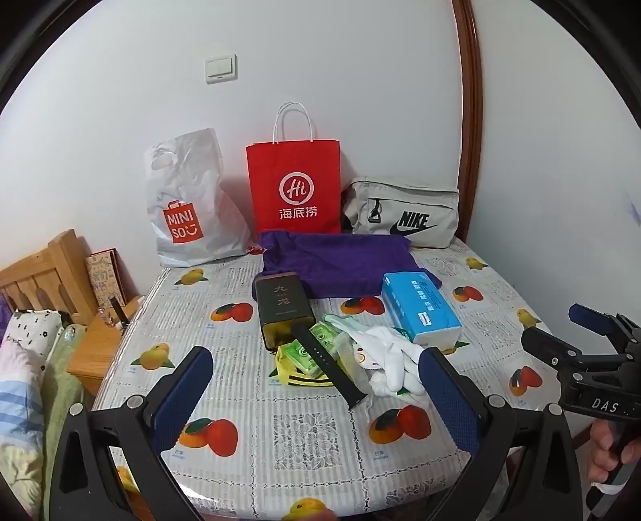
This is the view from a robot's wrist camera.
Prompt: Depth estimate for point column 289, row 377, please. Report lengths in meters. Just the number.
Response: 0.300

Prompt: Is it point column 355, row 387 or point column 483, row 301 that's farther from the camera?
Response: point column 483, row 301

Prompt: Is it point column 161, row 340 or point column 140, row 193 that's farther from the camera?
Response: point column 140, row 193

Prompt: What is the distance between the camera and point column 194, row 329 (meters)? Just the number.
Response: 0.402

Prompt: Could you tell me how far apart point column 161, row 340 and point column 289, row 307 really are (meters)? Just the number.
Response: 0.253

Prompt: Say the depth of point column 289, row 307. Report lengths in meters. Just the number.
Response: 0.360

